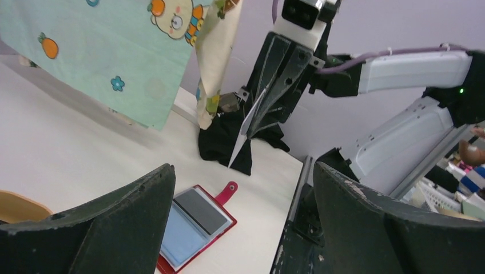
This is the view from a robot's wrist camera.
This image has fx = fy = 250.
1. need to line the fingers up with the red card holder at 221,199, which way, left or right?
left
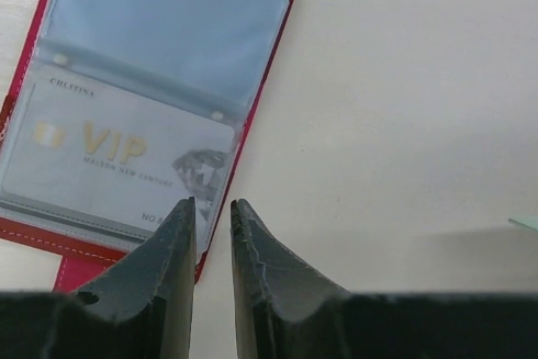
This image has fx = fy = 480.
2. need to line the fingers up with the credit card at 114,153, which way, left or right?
left
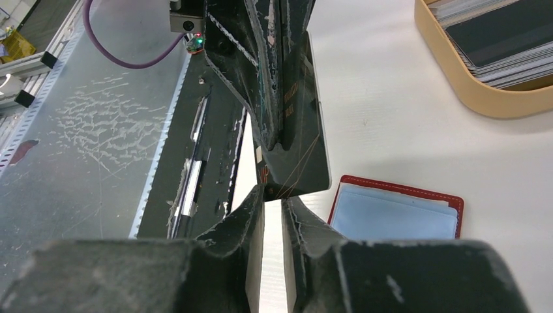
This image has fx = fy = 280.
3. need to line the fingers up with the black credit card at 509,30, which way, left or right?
right
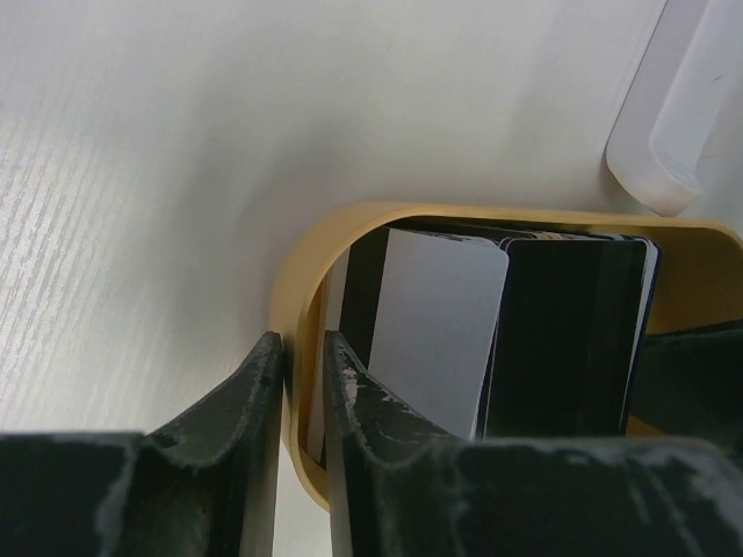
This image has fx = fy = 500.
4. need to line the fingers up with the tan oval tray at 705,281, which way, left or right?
right
